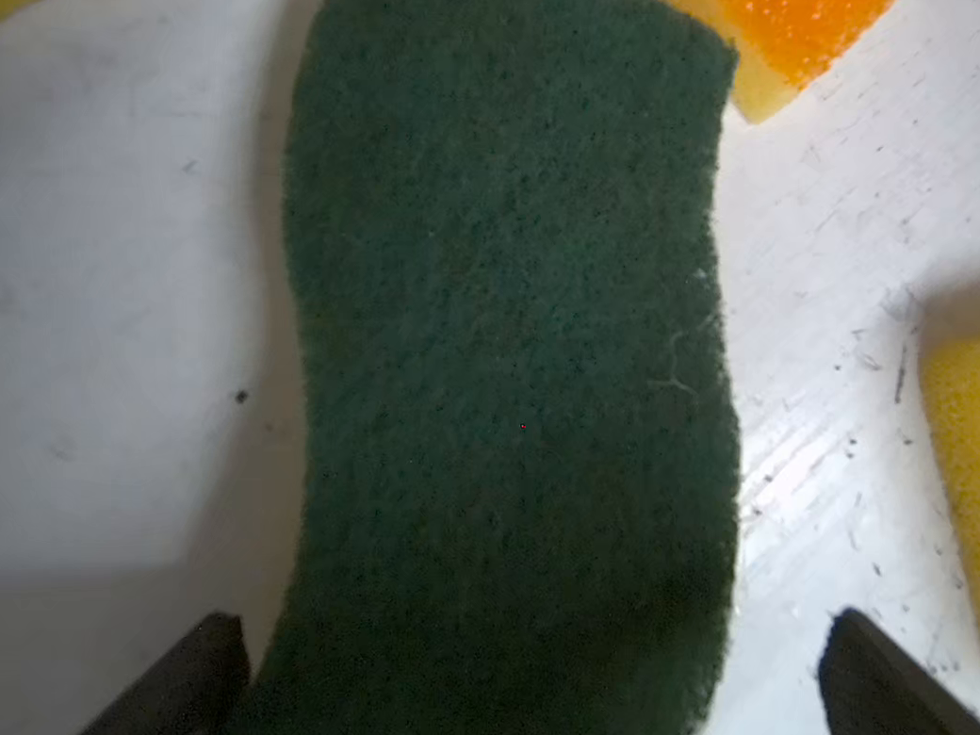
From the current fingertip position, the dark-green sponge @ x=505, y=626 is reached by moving 0.4 centimeters left, 0.5 centimeters up and 0.2 centimeters back.
